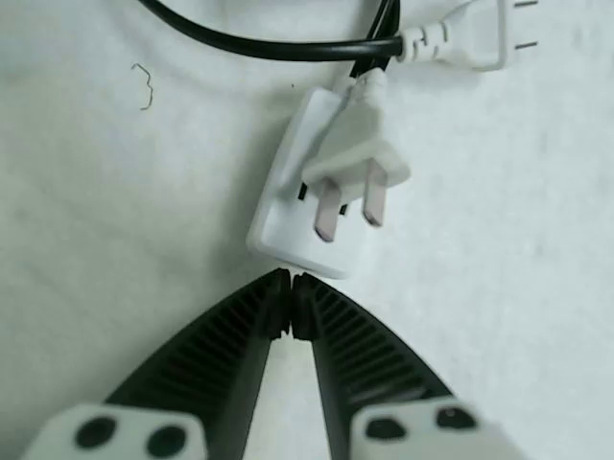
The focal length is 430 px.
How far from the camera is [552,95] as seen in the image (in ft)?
0.509

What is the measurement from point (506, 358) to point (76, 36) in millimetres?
173

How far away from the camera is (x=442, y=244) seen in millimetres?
147

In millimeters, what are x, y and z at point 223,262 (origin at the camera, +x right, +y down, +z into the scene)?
(-30, 10, 136)

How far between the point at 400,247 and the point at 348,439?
78 mm

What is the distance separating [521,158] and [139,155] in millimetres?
128

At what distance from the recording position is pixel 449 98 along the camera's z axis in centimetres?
14.9

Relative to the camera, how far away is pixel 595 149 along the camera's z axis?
0.157m

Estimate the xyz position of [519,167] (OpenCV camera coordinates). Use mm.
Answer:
(71, -22, 152)

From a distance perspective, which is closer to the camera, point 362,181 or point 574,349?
point 362,181

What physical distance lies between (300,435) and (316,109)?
10.1 centimetres

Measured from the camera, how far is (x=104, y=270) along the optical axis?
5.15 inches

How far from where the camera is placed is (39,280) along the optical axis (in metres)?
0.128

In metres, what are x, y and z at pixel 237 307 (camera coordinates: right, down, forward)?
(-0.021, 0.020, 0.114)

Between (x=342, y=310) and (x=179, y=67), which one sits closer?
(x=342, y=310)

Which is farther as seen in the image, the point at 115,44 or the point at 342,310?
the point at 115,44

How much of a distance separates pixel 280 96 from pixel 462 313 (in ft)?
0.310

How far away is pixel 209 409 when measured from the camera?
8.2 cm

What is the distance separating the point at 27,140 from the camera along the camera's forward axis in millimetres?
129

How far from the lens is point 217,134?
0.138 m

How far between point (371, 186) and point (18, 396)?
118mm
